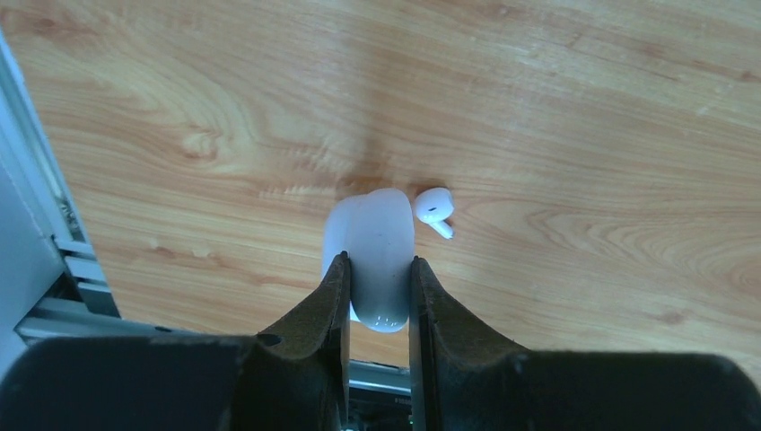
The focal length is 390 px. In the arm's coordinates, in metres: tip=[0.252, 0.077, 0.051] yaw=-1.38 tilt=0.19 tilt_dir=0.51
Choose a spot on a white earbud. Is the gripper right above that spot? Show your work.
White earbud: at (434, 206)
Where the gripper would land: (383, 264)
Offset right in the picture ≈ 0.021 m
Offset up in the picture ≈ 0.003 m
Picture right, in the arm's axes = (cos(yaw), sin(yaw)) = (cos(-1.38), sin(-1.38)) = (0.190, -0.982)
Picture up, in the arm's axes = (-sin(yaw), cos(yaw)) = (0.982, 0.190)
Move = offset right × picture right + offset up × picture up = 0.021 × (0.190, -0.982) + 0.003 × (0.982, 0.190) = (0.007, -0.020) m
Target = tip + move = (0.252, 0.077) + (0.007, -0.020) = (0.259, 0.057) m
Length of the move = √(0.007² + (-0.020)²) = 0.021 m
Lined up (within 0.02 m)? 0.021 ≥ 0.02, so no
